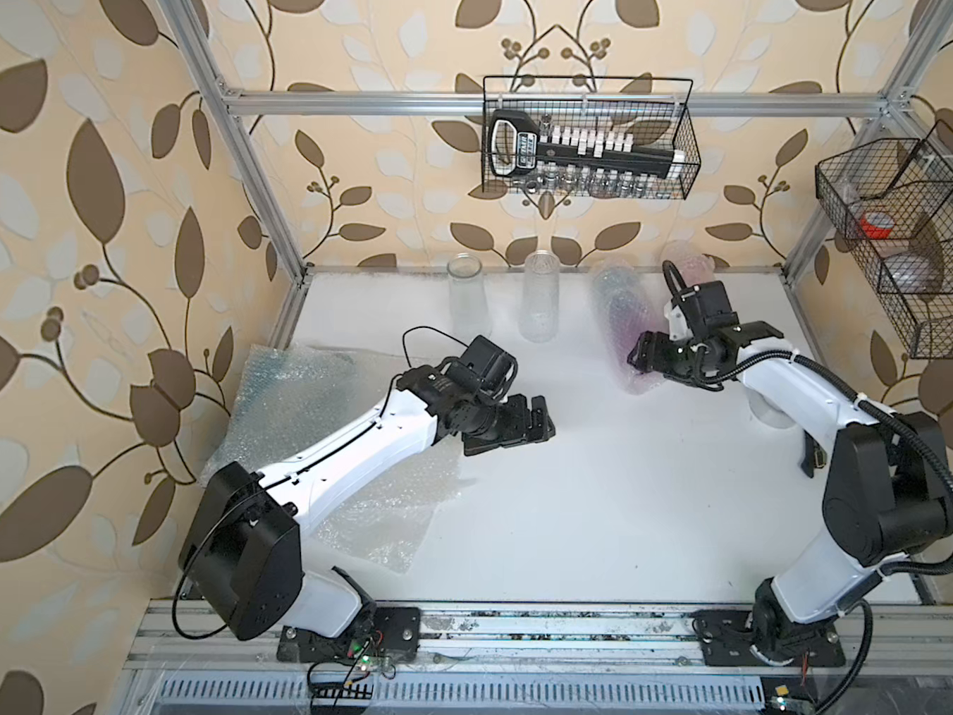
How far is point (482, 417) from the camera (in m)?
0.676
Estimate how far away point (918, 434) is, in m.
0.475
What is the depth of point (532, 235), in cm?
119.5
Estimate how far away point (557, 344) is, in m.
1.103
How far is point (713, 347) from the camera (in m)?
0.672
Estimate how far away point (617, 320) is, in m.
1.033
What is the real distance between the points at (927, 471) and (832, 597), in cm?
20.2
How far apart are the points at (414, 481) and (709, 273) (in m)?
0.745
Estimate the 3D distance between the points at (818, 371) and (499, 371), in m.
0.363
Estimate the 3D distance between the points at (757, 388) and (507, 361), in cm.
30.7
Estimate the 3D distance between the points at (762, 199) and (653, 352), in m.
0.529
